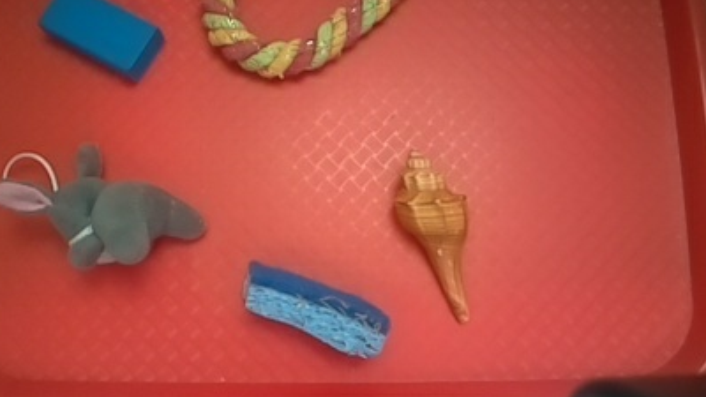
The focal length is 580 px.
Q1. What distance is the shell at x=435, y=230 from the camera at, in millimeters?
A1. about 277 mm

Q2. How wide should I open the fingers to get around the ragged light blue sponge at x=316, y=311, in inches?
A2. about 0.9 in

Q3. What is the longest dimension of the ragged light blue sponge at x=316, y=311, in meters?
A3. about 0.070 m

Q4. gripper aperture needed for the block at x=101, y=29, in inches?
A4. about 1.2 in

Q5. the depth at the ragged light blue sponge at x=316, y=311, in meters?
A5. about 0.265 m

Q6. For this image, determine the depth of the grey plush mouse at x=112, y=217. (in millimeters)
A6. about 260 mm

